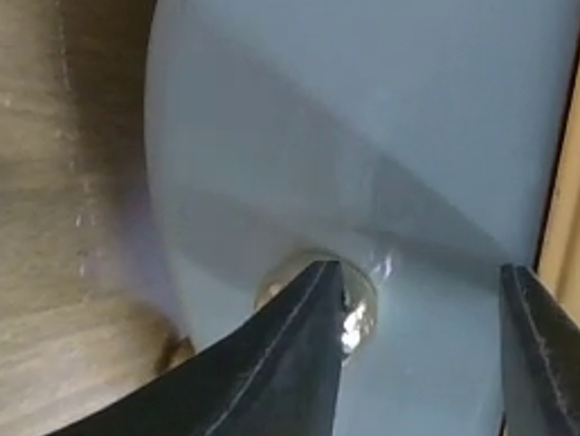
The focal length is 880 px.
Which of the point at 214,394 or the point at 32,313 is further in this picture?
the point at 32,313

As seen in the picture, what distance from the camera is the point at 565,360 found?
96mm

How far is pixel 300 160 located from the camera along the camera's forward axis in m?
0.150

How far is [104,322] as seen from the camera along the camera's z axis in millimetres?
218

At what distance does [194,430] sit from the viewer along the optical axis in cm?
8.4

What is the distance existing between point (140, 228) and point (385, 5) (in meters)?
0.113

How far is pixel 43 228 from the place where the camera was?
0.186 metres

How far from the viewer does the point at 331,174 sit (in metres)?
0.149

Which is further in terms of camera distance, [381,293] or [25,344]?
[25,344]

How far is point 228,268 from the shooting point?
0.579 ft

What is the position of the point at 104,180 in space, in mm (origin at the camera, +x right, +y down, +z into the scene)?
(-39, -8, 200)

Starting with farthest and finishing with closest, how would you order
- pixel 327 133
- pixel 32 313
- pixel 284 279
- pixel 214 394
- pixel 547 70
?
1. pixel 32 313
2. pixel 284 279
3. pixel 327 133
4. pixel 547 70
5. pixel 214 394

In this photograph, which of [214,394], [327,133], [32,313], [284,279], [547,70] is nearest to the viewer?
[214,394]

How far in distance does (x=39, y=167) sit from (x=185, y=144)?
0.115ft

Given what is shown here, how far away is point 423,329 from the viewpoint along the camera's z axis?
0.164 m

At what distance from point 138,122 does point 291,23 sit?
0.080 m

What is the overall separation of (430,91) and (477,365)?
60mm

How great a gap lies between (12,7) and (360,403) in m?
0.101

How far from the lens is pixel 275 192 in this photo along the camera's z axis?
158 mm

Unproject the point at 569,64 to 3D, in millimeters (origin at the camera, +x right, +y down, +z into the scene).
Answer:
(38, -21, 116)

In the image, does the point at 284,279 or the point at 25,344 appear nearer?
the point at 284,279

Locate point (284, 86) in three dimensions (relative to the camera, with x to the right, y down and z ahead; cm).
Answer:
(-0.1, -2.1, 14.1)

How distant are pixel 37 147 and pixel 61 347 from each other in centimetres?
4.9
